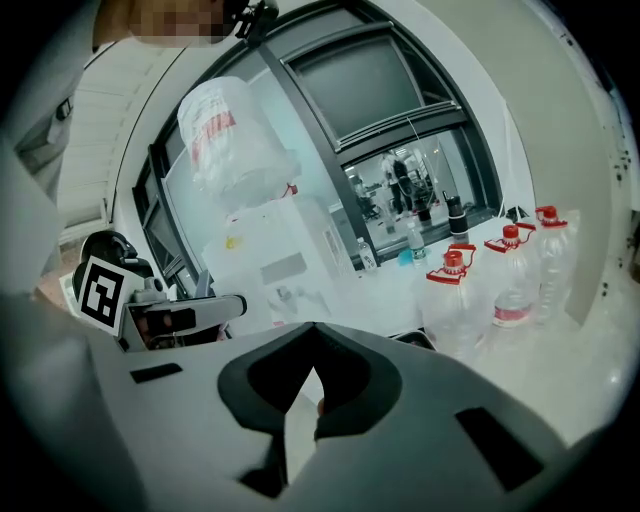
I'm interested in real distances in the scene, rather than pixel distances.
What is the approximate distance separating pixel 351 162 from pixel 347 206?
0.856 feet

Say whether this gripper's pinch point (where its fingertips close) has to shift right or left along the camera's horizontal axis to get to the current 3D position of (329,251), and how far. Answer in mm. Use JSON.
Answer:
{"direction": "right", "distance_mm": 33}

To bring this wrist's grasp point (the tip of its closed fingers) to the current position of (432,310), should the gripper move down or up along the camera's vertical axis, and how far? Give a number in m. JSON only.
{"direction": "down", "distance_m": 0.146}

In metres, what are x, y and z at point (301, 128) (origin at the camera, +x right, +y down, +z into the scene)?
(-0.102, -0.787, 0.775)

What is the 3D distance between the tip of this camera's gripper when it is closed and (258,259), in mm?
215

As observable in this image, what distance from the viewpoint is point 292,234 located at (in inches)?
9.98

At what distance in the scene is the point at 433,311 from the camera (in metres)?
0.437

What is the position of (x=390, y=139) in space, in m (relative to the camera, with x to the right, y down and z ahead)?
(0.390, -0.619, 0.647)

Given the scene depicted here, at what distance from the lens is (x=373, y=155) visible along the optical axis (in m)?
0.762

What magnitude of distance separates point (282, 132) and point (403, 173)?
86.9 centimetres

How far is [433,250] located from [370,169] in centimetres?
64.5

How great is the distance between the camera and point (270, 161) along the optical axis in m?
0.324

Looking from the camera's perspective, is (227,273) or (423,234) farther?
(423,234)

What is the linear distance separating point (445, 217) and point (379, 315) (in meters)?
0.868

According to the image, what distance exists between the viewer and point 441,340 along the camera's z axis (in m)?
0.412

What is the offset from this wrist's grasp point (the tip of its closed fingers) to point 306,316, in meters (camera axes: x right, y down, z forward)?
(-0.021, 0.097, 0.242)

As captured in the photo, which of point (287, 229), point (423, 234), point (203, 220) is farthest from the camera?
point (203, 220)

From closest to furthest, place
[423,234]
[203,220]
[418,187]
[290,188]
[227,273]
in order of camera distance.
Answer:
1. [227,273]
2. [290,188]
3. [423,234]
4. [418,187]
5. [203,220]

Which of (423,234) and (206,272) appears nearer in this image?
(423,234)

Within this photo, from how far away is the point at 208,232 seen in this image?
1.221m

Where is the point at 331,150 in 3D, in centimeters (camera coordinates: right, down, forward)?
(7.2, -55.6, 70.9)

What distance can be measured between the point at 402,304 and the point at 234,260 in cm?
69.2

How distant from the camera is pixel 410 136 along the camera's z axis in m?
0.620

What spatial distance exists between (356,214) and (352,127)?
617 mm

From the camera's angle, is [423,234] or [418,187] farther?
[418,187]

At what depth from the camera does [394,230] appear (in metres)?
1.075

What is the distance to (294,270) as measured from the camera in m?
0.301
